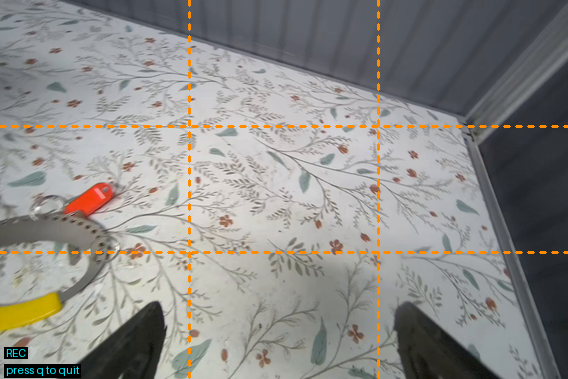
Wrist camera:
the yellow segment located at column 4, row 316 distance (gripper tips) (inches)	9.8
